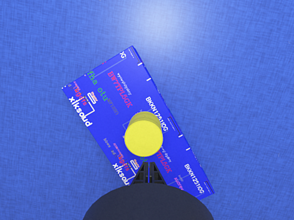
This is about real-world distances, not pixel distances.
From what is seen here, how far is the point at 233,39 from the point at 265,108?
0.111 meters

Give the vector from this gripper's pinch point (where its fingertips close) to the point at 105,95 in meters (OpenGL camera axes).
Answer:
(-0.053, 0.070, -0.064)

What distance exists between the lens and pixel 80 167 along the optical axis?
12.38 inches

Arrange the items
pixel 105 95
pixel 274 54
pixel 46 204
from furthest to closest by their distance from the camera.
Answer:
pixel 46 204, pixel 274 54, pixel 105 95

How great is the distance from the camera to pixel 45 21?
0.267 meters

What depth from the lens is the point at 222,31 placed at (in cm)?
26.4

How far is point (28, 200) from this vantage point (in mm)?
331

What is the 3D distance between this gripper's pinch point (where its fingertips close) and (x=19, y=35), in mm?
256

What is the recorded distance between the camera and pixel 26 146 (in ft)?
1.014

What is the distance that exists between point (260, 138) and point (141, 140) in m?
0.200

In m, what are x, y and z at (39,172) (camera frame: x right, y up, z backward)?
(-0.176, -0.103, -0.319)

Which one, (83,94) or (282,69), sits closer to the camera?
(83,94)

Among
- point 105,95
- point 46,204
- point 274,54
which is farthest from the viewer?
point 46,204

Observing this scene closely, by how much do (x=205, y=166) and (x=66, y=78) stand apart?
0.822 ft

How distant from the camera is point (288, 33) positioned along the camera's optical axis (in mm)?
262

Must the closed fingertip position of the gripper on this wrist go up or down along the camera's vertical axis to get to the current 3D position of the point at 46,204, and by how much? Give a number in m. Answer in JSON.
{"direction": "down", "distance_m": 0.108}

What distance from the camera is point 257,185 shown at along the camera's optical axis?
1.030 feet

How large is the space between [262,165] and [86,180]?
28.2 centimetres

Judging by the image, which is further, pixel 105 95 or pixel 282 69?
pixel 282 69

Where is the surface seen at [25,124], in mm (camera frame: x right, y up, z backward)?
(-186, -22, -301)

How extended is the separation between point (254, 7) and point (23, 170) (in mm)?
420

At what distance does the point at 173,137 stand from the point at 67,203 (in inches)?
8.82

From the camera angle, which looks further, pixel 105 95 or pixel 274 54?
pixel 274 54

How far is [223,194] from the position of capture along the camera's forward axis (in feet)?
1.046

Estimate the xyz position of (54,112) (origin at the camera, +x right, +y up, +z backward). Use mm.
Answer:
(-140, -5, -295)

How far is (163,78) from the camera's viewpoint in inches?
11.01

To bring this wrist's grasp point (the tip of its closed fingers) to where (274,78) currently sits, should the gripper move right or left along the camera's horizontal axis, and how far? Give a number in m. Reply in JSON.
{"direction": "right", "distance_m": 0.179}
